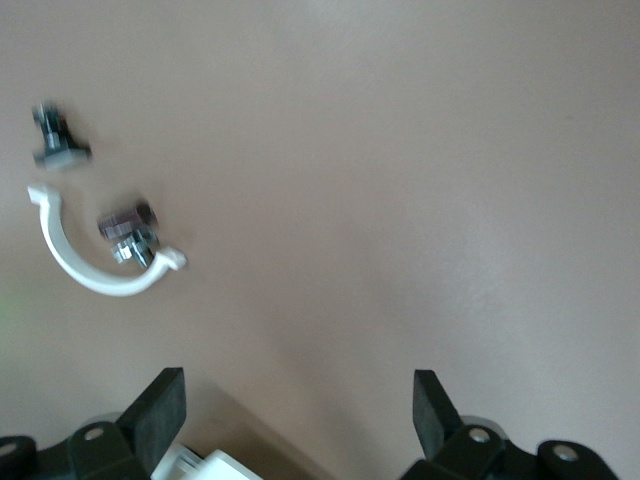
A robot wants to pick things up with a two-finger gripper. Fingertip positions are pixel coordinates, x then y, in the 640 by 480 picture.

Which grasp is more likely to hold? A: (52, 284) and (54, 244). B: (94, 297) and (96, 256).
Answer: B

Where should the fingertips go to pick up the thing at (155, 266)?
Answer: [[95, 258], [114, 302]]

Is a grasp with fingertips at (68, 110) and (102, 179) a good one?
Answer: No

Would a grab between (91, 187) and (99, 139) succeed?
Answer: No

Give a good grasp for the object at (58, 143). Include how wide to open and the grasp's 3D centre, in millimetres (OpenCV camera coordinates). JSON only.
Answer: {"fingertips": [[38, 101], [78, 169]], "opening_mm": 83, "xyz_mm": [-307, -126, 447]}

